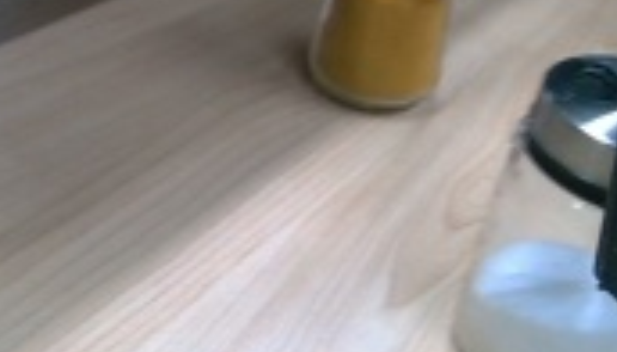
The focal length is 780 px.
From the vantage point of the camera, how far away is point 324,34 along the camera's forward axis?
46.3cm

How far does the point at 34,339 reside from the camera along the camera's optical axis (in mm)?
304

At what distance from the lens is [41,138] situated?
406 mm

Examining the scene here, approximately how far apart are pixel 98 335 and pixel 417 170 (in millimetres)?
199

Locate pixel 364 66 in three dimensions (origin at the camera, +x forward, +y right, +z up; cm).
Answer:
(45.4, 3.0, 6.3)

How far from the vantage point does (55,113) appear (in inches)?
16.77

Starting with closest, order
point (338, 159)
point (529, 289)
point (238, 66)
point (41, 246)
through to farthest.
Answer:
point (529, 289), point (41, 246), point (338, 159), point (238, 66)

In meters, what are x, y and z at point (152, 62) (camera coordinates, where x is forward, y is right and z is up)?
(0.485, -0.099, 0.072)

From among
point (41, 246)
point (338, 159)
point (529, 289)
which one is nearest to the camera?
point (529, 289)

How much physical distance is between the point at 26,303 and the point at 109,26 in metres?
0.250

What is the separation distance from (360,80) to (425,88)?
3.9 centimetres

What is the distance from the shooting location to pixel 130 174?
1.297ft

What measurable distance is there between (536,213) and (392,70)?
18.4 cm

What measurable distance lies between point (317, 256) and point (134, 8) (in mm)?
259

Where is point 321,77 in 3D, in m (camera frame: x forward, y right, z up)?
(0.475, 0.006, 0.060)

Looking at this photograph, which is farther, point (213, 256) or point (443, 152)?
point (443, 152)

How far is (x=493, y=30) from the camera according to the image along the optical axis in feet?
1.919

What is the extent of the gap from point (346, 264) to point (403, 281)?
2.6 centimetres

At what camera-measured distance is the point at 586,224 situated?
0.278 meters

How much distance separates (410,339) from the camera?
34.3 centimetres

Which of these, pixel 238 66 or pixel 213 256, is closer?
pixel 213 256

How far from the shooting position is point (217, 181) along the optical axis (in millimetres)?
402

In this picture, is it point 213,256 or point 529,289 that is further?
point 213,256
